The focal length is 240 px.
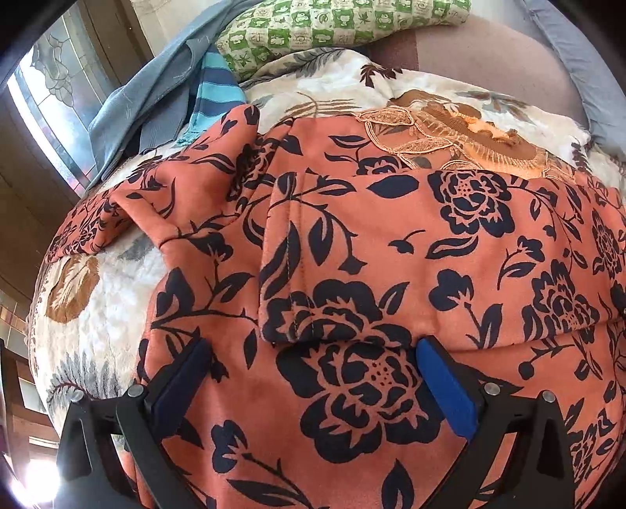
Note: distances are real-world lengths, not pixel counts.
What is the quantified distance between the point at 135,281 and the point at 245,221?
0.328ft

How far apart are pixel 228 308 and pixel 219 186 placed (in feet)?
0.27

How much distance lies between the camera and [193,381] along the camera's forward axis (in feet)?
0.28

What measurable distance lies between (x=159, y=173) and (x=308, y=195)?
0.11m

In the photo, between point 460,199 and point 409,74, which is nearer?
point 460,199

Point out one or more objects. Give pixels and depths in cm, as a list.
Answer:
- orange garment (391, 243): 12.4 cm

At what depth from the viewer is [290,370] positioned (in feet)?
0.31

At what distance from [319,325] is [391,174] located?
4.45 inches

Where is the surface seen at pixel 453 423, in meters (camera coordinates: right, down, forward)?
(0.051, 0.055, 0.062)

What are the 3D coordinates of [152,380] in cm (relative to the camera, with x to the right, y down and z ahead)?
(-5.9, 4.1, 6.7)

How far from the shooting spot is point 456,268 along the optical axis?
0.11 metres

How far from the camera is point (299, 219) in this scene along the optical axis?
0.13 meters

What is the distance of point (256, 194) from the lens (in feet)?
0.51

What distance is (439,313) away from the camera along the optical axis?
0.10 m

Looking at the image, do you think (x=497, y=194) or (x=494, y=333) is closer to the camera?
(x=494, y=333)

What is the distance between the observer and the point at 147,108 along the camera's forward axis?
270 millimetres

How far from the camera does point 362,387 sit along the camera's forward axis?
0.09 m

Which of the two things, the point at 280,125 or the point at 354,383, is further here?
the point at 280,125
